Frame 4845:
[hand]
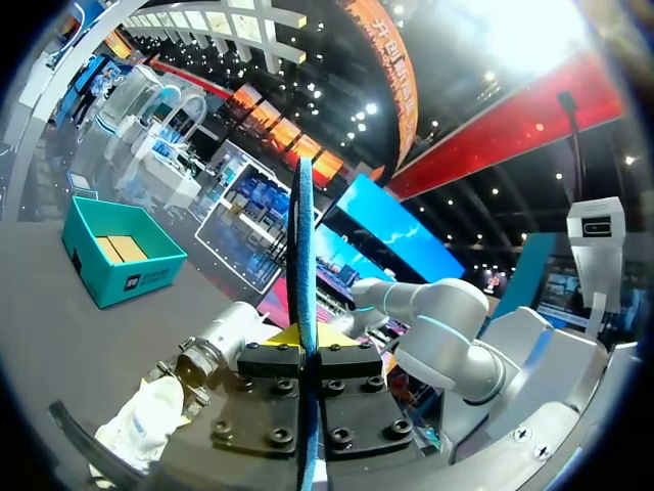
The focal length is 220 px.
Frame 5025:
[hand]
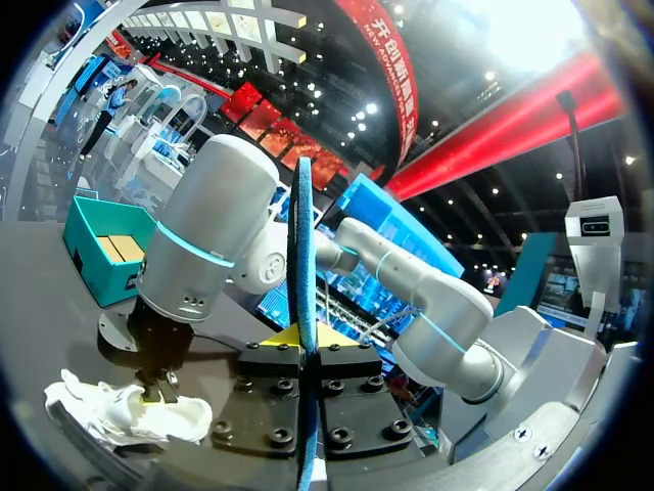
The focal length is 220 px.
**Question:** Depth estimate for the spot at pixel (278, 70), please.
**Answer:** 421 cm.

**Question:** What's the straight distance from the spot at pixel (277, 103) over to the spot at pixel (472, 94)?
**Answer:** 529 cm.

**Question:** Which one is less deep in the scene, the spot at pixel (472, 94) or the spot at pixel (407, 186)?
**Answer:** The spot at pixel (472, 94).

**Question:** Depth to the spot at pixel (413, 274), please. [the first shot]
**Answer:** 241 cm.

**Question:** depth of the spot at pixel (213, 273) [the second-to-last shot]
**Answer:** 299 cm.

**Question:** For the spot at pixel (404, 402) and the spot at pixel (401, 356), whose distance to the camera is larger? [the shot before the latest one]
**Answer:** The spot at pixel (404, 402).

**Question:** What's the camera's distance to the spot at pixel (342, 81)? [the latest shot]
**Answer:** 395 cm.

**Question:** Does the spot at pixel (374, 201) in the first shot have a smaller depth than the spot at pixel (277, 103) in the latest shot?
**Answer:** Yes.

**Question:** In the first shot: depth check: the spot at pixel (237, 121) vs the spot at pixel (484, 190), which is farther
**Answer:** The spot at pixel (237, 121).

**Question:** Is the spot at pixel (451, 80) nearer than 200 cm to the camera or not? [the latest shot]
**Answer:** No.

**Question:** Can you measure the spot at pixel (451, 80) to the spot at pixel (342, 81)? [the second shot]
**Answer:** 248 cm.

